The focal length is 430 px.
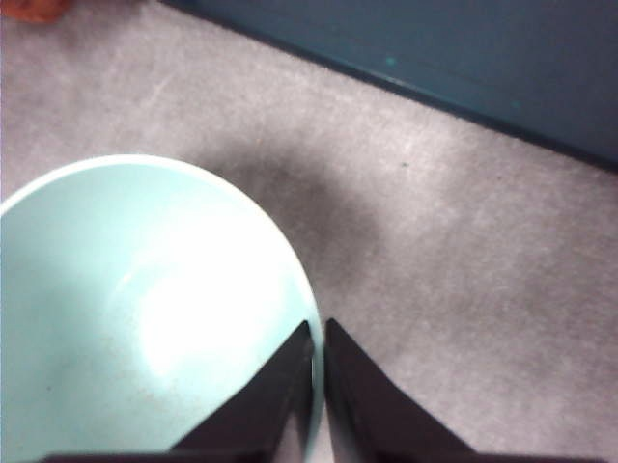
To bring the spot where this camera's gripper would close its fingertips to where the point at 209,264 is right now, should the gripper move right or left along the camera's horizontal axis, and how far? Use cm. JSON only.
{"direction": "left", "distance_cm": 4.2}

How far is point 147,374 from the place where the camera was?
0.551 feet

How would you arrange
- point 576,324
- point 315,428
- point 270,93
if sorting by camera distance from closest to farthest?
point 315,428 → point 576,324 → point 270,93

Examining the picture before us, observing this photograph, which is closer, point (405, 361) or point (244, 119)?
point (405, 361)

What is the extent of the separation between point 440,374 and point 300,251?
68mm

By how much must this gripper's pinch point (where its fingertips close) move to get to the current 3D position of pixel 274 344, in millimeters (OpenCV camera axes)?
(-16, 11, 30)

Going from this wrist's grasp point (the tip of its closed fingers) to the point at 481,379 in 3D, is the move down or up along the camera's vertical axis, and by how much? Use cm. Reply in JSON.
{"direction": "down", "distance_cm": 2.3}

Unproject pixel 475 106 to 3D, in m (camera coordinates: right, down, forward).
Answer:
(0.058, -0.045, 0.159)

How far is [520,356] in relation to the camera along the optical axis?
15.2 centimetres

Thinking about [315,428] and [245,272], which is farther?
[245,272]

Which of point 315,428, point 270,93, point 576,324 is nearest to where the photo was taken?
point 315,428

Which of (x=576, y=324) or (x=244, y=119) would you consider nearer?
(x=576, y=324)

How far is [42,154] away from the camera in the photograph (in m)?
0.195

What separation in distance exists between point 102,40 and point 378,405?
0.649 feet

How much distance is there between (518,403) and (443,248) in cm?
5.8

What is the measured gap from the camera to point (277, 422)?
0.074 meters

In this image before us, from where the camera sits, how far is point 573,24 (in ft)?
0.519

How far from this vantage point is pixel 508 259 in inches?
6.15

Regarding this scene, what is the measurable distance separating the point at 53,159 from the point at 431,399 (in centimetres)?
18.6

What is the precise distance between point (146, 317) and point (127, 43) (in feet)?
0.396

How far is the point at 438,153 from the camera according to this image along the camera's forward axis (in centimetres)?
16.5

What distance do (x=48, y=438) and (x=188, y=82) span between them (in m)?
0.144

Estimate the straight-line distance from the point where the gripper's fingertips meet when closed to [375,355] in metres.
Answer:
0.046

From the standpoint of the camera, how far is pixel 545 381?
150 millimetres

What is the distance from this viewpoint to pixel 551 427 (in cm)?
14.8

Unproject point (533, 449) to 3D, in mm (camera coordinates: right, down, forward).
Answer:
(73, 75, 148)

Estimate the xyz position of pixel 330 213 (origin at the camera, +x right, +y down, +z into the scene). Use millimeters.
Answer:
(5, -7, 169)
